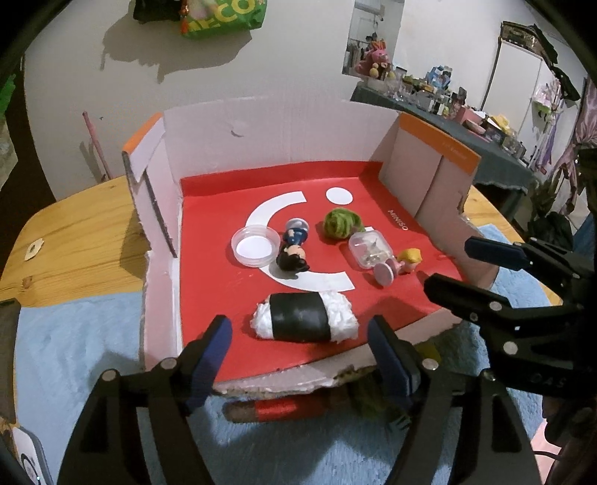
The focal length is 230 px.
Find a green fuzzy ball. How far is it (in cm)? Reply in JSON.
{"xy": [341, 224], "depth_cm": 19.5}
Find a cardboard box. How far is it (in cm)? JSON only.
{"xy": [209, 239], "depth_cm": 19.8}
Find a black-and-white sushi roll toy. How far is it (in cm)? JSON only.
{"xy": [304, 317], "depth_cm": 13.4}
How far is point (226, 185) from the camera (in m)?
0.235
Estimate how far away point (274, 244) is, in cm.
19.3
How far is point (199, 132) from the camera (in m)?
0.183
